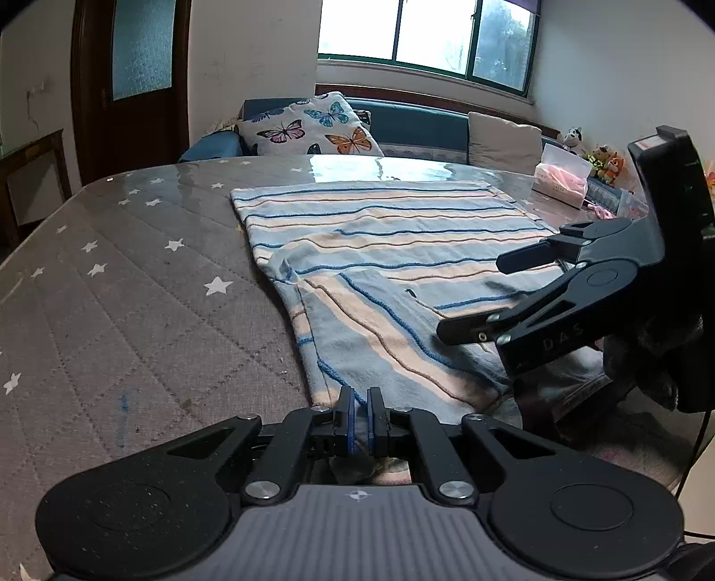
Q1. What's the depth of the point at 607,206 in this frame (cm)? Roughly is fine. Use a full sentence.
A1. The z-distance from the camera to the point at 607,206 is 166 cm.

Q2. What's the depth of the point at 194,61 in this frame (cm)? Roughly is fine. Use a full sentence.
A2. The z-distance from the camera to the point at 194,61 is 133 cm.

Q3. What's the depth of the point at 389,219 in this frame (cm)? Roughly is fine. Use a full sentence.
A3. The z-distance from the camera to the point at 389,219 is 38 cm.

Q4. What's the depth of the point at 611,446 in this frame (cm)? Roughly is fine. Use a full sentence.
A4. The z-distance from the camera to the point at 611,446 is 16 cm.

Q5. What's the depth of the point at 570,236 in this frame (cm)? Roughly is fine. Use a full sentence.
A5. The z-distance from the camera to the point at 570,236 is 22 cm.

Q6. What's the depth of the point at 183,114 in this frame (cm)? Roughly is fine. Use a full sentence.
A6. The z-distance from the camera to the point at 183,114 is 153 cm.

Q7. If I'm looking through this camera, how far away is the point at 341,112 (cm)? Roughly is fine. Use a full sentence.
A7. Seen from the camera, the point at 341,112 lies at a depth of 148 cm.

